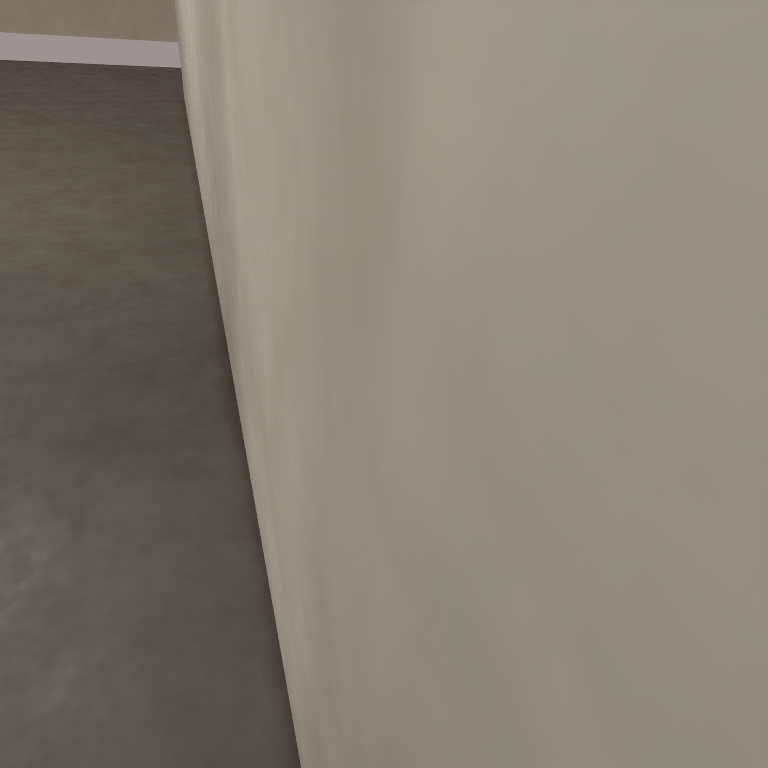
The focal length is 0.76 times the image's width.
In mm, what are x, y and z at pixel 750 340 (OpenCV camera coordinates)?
(60, -7, 96)

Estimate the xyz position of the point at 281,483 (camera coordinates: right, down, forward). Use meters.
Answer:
(-0.140, 0.136, 0.807)

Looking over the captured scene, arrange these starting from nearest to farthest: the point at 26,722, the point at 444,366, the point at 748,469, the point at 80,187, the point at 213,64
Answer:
1. the point at 748,469
2. the point at 444,366
3. the point at 26,722
4. the point at 213,64
5. the point at 80,187

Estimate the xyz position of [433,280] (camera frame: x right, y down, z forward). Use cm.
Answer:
(1.8, -3.9, 22.1)

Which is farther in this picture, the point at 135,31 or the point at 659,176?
the point at 135,31

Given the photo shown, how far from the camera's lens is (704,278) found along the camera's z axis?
0.340 feet

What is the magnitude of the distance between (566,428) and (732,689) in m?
0.063

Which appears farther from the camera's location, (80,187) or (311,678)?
(80,187)

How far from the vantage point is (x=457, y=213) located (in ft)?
0.640

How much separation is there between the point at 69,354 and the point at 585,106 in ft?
6.482

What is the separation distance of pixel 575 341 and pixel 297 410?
18.45 inches

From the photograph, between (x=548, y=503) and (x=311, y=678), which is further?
(x=311, y=678)

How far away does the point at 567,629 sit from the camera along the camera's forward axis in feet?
0.520

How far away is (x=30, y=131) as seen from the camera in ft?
11.279

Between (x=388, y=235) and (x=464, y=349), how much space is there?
3.44 inches

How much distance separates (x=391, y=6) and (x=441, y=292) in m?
0.117

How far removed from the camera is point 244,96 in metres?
0.730

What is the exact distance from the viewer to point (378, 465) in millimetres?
322

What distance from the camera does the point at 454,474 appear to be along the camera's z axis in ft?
0.727

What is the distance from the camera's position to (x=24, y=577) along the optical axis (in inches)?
48.13

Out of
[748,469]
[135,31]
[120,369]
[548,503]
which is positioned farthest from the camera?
[135,31]

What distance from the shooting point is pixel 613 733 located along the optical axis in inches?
5.66

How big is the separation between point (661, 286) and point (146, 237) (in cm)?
268.4
